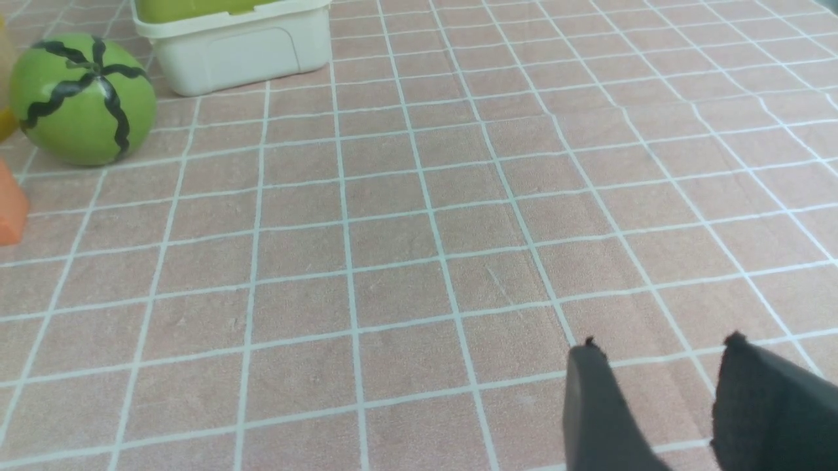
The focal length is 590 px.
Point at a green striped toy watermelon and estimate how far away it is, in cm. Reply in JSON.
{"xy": [82, 97], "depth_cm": 33.2}
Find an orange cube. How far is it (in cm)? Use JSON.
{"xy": [10, 209], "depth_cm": 32.0}
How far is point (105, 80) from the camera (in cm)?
33.9
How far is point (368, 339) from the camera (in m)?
0.267
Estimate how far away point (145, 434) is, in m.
0.240
